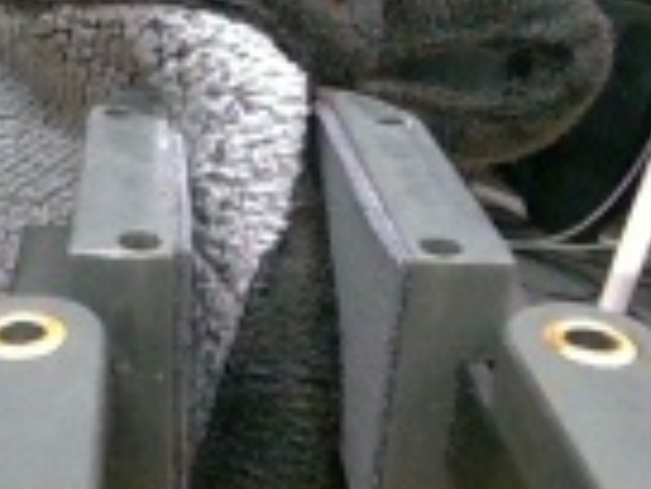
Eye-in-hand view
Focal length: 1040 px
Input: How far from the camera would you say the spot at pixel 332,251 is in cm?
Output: About 9.4 centimetres
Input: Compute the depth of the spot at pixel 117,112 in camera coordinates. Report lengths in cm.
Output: About 10.0 centimetres
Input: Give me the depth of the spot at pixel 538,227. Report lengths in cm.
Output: About 205.6 centimetres
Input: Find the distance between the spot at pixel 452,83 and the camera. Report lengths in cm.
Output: About 11.4 centimetres
